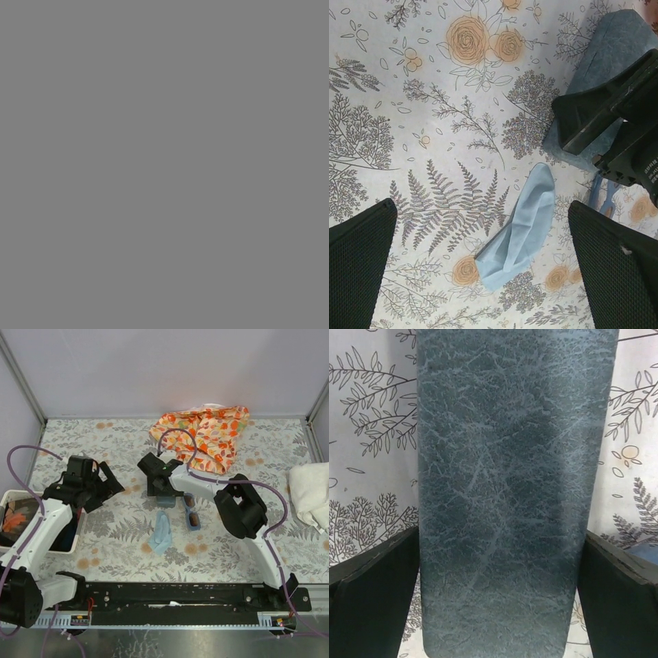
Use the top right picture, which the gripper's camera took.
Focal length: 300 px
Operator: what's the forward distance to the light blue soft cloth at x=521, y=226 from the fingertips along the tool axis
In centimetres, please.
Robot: It's 8.1 centimetres.
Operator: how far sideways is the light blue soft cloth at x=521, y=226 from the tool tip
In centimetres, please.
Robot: It's 4.0 centimetres to the right.
